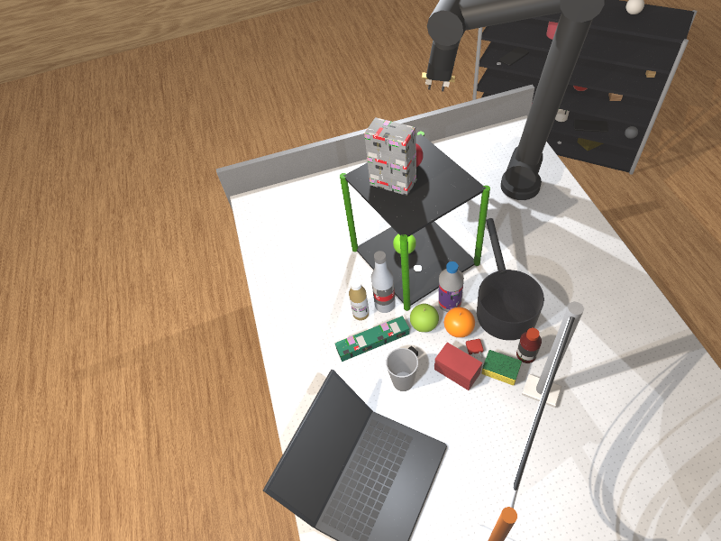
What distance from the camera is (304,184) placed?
1.91m

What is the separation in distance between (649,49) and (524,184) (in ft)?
3.79

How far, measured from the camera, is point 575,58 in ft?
4.52

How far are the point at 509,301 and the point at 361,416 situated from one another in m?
0.53

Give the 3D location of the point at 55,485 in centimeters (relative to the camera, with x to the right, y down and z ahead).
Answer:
(-113.5, 80.0, 205.1)

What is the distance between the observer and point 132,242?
2.73 meters

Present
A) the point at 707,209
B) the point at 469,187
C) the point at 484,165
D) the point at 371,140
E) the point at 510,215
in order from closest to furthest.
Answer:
the point at 371,140 < the point at 469,187 < the point at 510,215 < the point at 484,165 < the point at 707,209

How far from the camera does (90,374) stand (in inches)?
91.14

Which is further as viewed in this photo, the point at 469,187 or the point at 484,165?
the point at 484,165

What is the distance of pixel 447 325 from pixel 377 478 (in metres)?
0.43

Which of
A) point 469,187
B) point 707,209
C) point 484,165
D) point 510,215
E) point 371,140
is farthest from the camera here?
point 707,209

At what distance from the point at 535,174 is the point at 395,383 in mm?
786

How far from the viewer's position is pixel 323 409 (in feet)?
4.16

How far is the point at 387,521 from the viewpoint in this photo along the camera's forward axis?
4.066 feet

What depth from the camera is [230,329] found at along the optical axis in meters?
2.38

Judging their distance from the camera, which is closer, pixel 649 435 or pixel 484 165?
pixel 649 435

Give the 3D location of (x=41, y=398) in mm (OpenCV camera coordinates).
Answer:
(-1315, 529, 2269)

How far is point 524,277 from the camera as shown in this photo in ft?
4.93

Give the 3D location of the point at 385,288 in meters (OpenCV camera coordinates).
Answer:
(0.066, 0.050, 1.479)

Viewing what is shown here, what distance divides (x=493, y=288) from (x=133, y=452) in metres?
1.50

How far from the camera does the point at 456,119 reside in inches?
76.13

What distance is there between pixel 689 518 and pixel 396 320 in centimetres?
80.1
